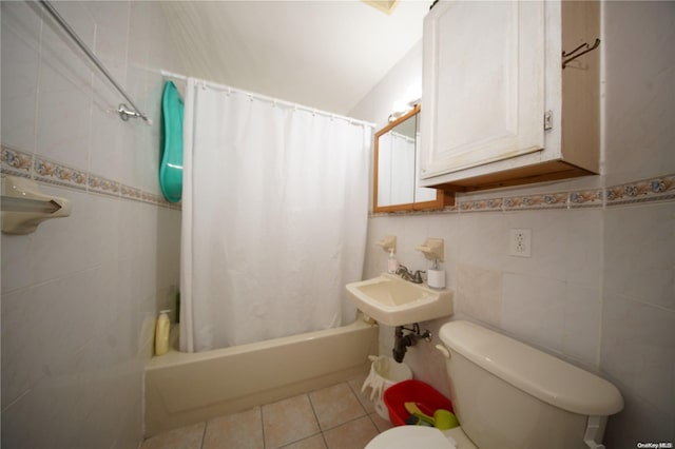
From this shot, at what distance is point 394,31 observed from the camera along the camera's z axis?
1.18 metres

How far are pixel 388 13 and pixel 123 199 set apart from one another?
158 cm

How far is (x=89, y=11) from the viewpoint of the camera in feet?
2.02

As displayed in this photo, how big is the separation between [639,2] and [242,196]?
1582 mm

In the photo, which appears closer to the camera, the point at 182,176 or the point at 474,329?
the point at 474,329

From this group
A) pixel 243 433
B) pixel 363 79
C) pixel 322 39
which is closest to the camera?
pixel 243 433

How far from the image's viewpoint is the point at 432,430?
68cm

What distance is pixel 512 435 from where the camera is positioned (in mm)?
549

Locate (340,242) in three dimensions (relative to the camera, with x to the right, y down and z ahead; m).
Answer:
(0.02, 0.13, 1.44)

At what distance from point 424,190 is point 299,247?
2.80ft

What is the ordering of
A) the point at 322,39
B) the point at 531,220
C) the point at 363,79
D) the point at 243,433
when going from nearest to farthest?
1. the point at 531,220
2. the point at 243,433
3. the point at 322,39
4. the point at 363,79

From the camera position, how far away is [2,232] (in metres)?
0.41

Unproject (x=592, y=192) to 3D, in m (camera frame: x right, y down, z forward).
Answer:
(0.75, -0.09, 0.58)

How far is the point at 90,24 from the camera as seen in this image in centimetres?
62

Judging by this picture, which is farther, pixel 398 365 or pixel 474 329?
pixel 398 365

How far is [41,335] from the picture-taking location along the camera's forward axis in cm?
49

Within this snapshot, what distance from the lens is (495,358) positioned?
0.60m

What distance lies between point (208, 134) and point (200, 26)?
0.67m

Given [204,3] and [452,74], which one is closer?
[452,74]

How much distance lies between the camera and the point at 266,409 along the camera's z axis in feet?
3.86

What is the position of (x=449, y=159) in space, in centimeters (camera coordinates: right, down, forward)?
(41, -24, 73)

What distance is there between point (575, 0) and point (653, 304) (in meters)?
0.78

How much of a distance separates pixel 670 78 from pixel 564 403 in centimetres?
80
